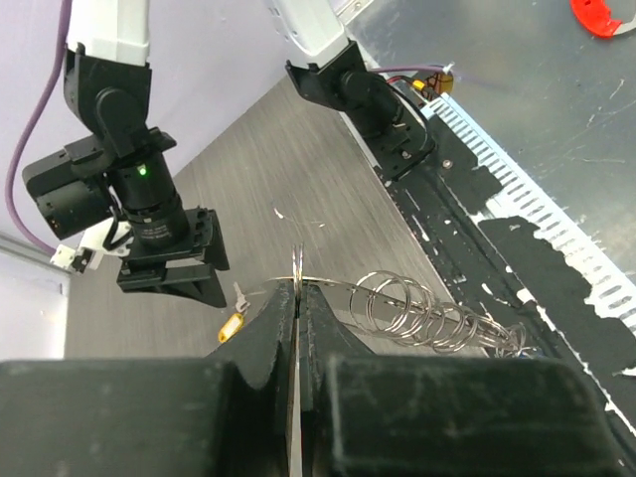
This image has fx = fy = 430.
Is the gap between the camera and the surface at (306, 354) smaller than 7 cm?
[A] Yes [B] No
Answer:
[B] No
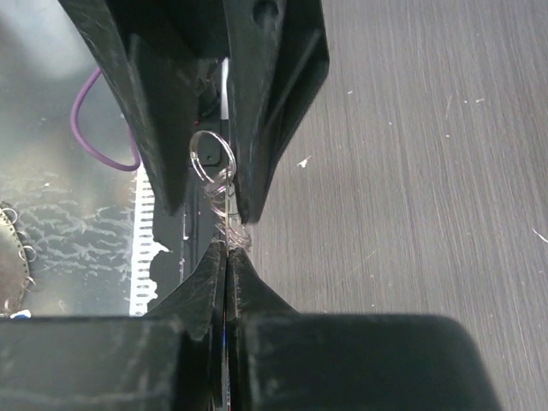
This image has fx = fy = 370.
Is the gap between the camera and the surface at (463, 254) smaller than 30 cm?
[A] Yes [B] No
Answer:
[B] No
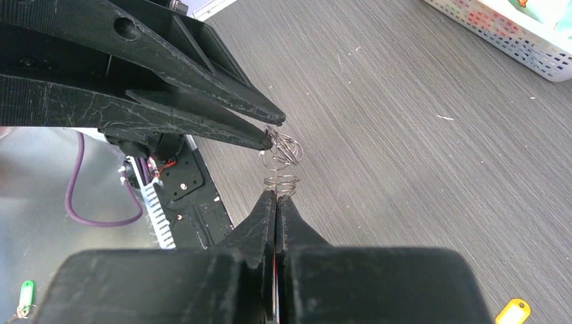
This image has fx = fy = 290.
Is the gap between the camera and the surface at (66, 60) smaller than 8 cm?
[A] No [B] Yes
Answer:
[A] No
